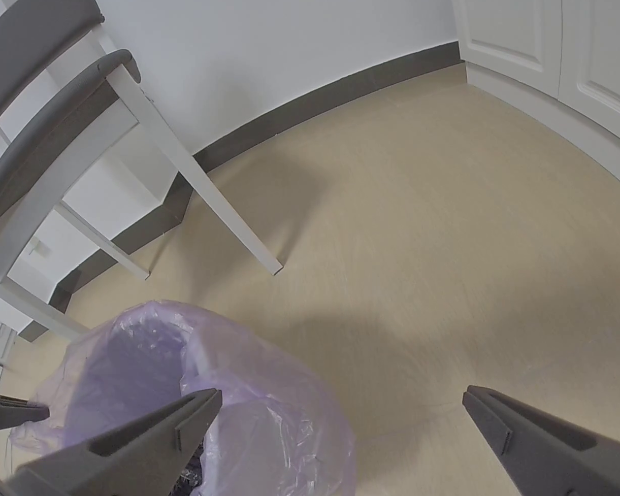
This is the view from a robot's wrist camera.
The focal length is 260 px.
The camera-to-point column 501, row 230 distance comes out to 0.364 m.
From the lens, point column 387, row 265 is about 0.423 m away.
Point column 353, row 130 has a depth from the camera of 0.764 m.
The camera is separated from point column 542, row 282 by 0.287 m.
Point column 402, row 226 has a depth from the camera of 0.459 m.
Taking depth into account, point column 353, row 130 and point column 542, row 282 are 0.658 m apart.
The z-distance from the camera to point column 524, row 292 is 0.293 m.
